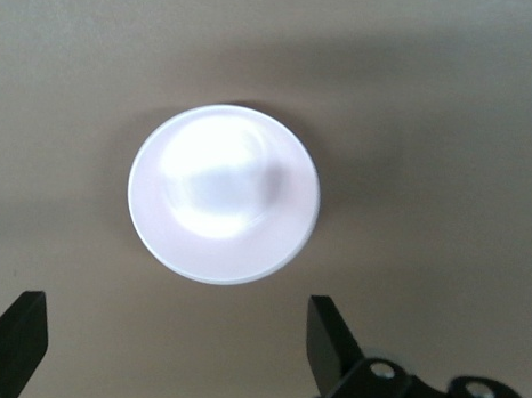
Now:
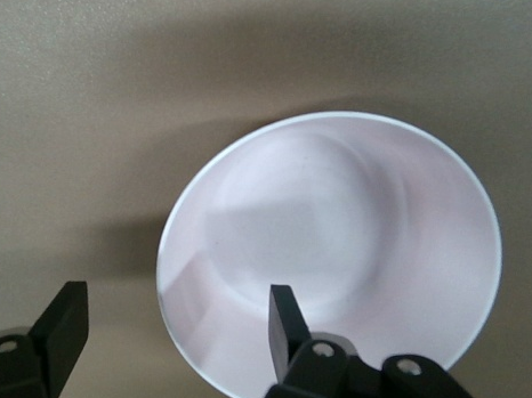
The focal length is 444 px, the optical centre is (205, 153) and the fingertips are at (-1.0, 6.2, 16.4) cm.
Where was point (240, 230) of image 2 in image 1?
[184, 177]
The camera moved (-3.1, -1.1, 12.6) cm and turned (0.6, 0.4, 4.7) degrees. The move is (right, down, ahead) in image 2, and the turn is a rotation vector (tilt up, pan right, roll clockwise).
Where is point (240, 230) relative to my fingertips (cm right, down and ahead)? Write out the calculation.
In image 1: (184, 177)
Lens distortion: small
Without the rotation = (184, 177) rotated by (-0.6, -0.4, -4.7) degrees = (183, 183)
Shift in x = 183 - 240 = -57 px
Pixels from centre = 183 - 205 = -22 px
Depth = (focal length · move right - pixels from centre · move ahead) / shift = (444 · (-3.1) - (-22) · 12.6) / (-57) = (-1376.4 - (-277.2)) / (-57) = -1099.2 / (-57) = 19.3 cm
Right of the camera = (x - centre x) · depth / focal length = (240 - 205) · 19.3 / 444 = 1.5 cm
Down from the camera = (y - centre y) · depth / focal length = (230 - 153) · 19.3 / 444 = 3.3 cm
Offset = (right, down, depth) - fingertips = (1.5, 3.3, 19.3) - (-1.0, 6.2, 16.4) = (2.5, -2.9, 2.9) cm
Between the fingers? no
